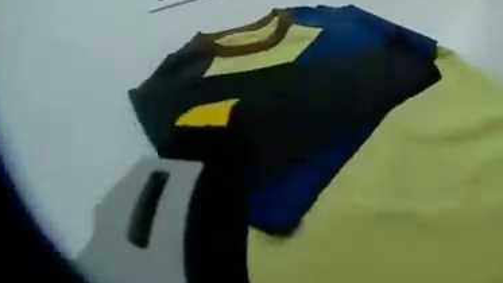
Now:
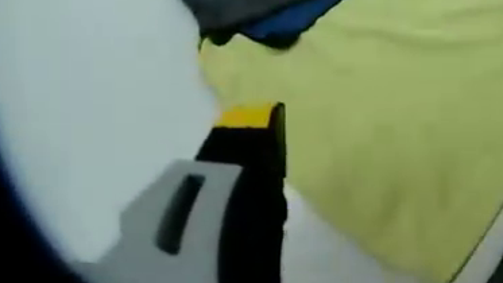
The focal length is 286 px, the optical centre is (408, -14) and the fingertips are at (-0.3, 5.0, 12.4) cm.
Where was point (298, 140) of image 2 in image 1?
out of view
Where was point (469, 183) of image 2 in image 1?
out of view
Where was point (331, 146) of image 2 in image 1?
out of view
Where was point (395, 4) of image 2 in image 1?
[409, 162]
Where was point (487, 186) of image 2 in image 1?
out of view
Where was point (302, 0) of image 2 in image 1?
[298, 163]
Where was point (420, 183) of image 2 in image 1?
out of view
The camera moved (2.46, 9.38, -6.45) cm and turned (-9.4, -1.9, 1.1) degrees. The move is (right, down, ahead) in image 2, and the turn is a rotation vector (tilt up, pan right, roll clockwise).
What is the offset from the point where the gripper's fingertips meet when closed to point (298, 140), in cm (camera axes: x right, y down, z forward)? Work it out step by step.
In image 1: out of view, so can't triangulate
Depth by eye: about 15.0 cm
Right of the camera: about -6.9 cm
Down from the camera: about 9.6 cm
Offset = (right, down, depth) - fingertips = (-6.9, 9.6, 15.0) - (-0.3, 5.0, 12.4) = (-6.6, 4.6, 2.6) cm
Between the fingers? no
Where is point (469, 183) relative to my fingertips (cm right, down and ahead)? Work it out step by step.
In image 1: out of view, so can't triangulate
Depth by eye: about 14.2 cm
Right of the camera: about 3.8 cm
Down from the camera: about 12.1 cm
Offset = (right, down, depth) - fingertips = (3.8, 12.1, 14.2) - (-0.3, 5.0, 12.4) = (4.1, 7.1, 1.8) cm
Between the fingers? no
